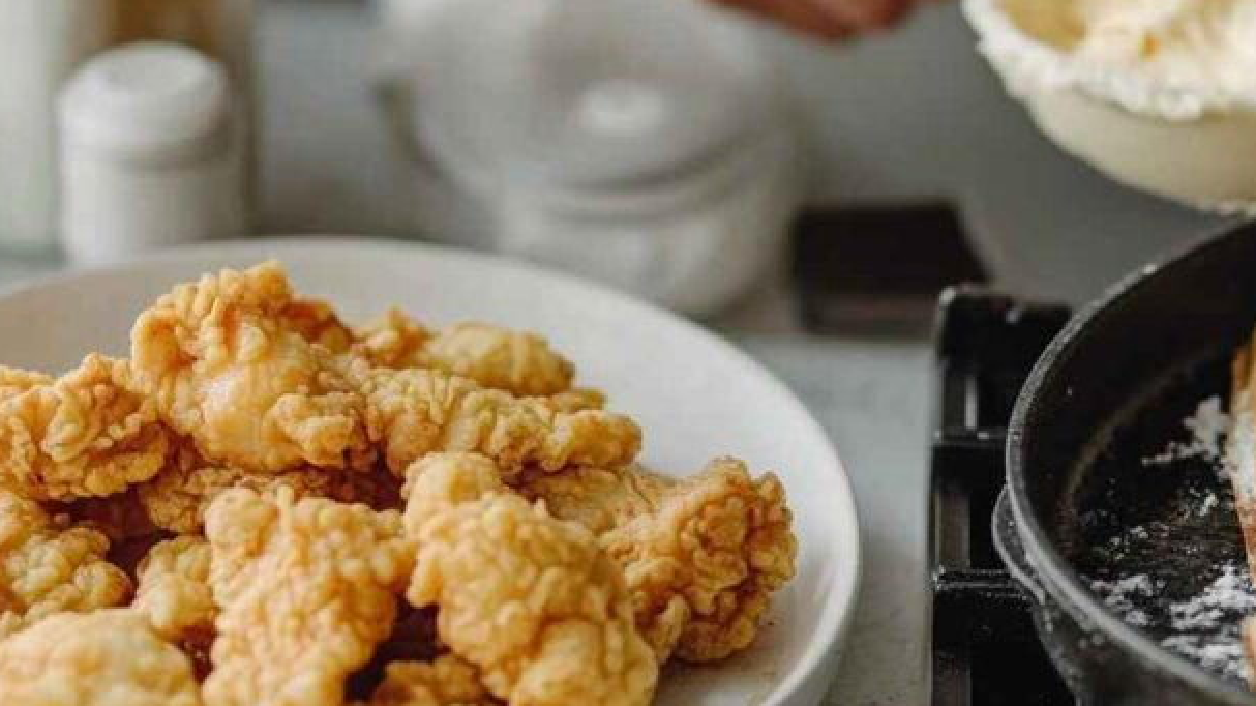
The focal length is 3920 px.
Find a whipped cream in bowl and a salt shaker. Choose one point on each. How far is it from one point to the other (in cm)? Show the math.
Whipped cream in bowl: at (1250, 13), depth: about 106.9 cm
Salt shaker: at (147, 154), depth: about 111.7 cm
Offset in the image plane: about 31.2 cm
Depth offset = 111.7 - 106.9 = 4.8 cm
Straight-line distance = sqrt(offset in the image plane^2 + depth offset^2) = sqrt(31.2^2 + 4.8^2) = 31.6 cm
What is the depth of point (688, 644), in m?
0.942
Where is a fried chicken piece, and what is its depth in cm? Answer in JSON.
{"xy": [528, 603], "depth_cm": 88.4}
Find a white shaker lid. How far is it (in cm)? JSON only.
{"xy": [147, 104], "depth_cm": 111.7}
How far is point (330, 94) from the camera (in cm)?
130.9
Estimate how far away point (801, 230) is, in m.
1.199
